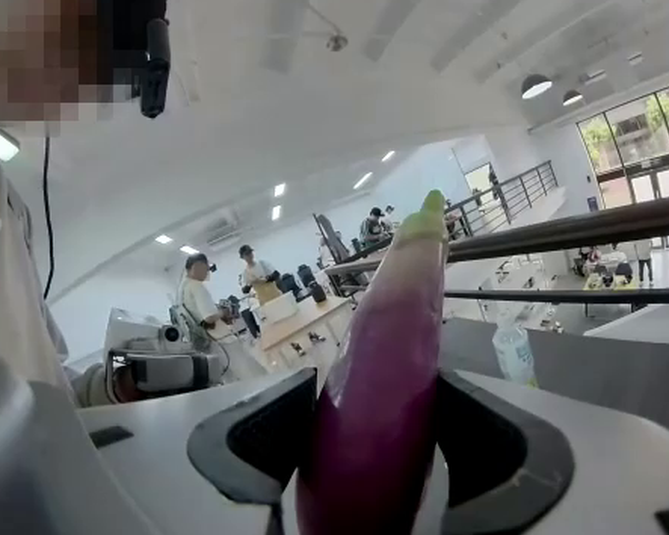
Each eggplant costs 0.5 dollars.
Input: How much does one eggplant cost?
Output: One eggplant costs 0.5 dollars.
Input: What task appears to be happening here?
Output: The gripper seems to be picking up or holding an eggplant.
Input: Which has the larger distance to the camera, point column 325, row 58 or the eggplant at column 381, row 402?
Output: point column 325, row 58
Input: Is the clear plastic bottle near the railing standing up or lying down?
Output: Standing upright
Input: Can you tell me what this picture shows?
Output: A dark gripper holds a purple eggplant with a pale green tip in a bright, white indoor space, with people working at tables and a railing in the background.
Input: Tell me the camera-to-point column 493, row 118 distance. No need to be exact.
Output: 12 feet
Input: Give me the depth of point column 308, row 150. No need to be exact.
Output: 9 feet
